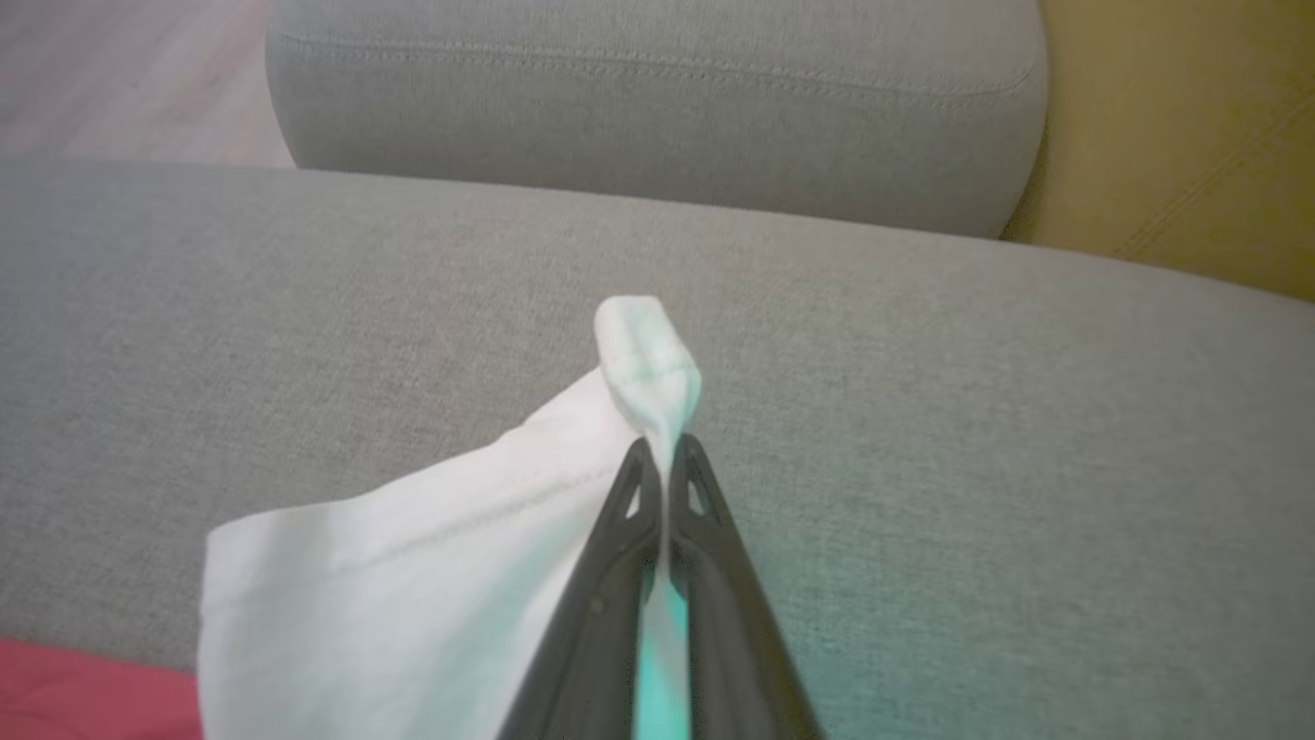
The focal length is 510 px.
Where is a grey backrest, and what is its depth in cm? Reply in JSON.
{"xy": [658, 103], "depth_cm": 32.0}
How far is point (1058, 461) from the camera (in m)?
0.149
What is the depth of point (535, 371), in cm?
16.4
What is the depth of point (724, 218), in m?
0.200
